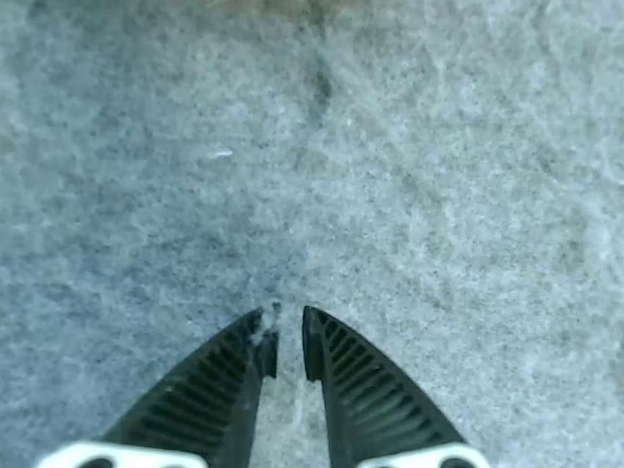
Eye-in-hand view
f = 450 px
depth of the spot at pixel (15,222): 12.5 centimetres
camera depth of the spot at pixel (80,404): 12.2 centimetres
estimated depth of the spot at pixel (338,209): 13.5 centimetres
